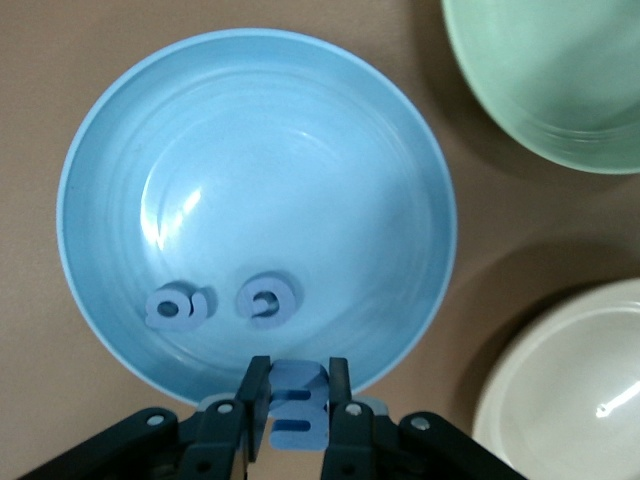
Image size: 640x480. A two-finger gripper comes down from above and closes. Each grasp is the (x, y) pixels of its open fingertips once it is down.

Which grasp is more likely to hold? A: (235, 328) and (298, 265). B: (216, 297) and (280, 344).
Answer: A

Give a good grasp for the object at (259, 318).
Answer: [[225, 253], [307, 340]]

